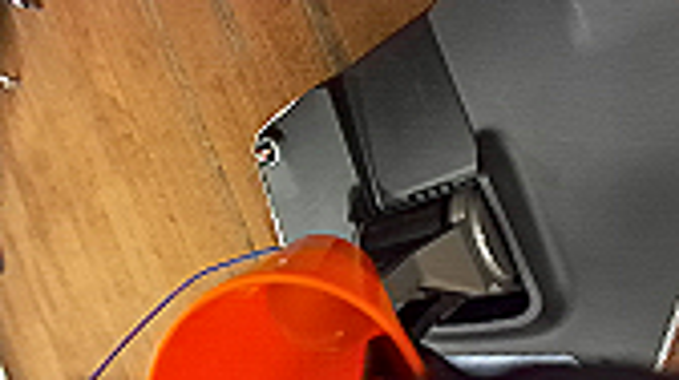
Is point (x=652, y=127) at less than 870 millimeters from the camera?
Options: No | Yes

Yes

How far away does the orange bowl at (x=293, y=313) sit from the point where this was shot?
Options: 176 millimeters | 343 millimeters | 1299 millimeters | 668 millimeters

176 millimeters

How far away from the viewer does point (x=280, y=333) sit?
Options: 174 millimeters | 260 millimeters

174 millimeters

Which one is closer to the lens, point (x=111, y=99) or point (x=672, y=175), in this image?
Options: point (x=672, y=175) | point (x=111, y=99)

point (x=672, y=175)

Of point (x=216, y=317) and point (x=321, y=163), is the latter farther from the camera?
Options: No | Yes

Yes

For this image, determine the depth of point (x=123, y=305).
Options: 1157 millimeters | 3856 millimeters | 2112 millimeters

2112 millimeters

